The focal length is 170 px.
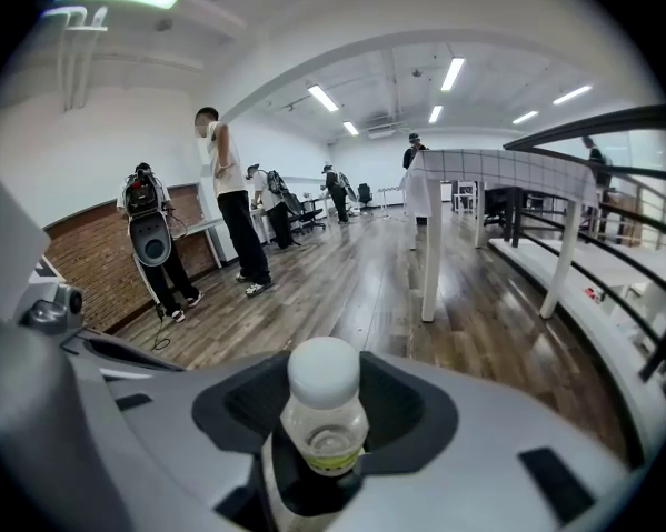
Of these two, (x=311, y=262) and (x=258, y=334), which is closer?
(x=258, y=334)

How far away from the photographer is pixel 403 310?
0.887 m

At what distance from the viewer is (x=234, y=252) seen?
102.74 inches

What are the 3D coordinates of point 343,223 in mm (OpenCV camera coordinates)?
(250, -1044, 4088)

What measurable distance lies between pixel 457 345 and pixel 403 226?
8.449 feet

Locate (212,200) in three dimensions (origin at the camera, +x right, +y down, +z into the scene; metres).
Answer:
(-1.873, -1.044, 2.202)

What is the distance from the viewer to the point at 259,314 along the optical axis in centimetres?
109.4

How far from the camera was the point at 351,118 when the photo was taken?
4.463 metres

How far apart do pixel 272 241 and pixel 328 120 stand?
4194 millimetres

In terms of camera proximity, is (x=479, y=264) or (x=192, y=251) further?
(x=192, y=251)

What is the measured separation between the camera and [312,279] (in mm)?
1475

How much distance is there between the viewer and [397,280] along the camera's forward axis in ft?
3.917

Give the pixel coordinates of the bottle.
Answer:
(321, 421)

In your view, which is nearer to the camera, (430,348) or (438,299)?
(430,348)

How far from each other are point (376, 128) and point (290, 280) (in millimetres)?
6105

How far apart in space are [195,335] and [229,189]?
44.39 inches

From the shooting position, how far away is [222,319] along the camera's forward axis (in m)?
1.102

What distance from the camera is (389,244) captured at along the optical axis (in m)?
1.978
